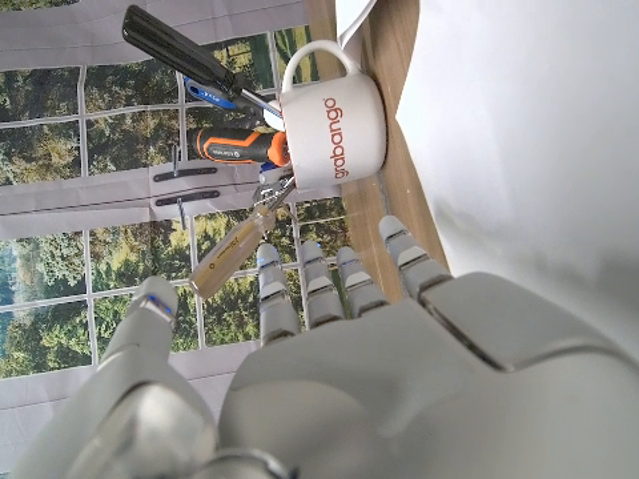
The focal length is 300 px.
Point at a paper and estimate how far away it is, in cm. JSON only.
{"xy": [573, 147], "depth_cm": 9.5}
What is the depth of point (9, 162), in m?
0.58
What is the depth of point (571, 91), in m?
0.09
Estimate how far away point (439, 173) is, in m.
0.19
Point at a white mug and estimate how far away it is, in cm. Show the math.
Pixel: (333, 127)
Opposite edges: (282, 122), (381, 100)
Apparent span = sqrt((381 - 282)^2 + (122 - 100)^2) = 101 px
True span ≈ 8.8 cm
Distance = focal length * true span / apparent span = 300 * 8.8 / 101 = 26.1 cm
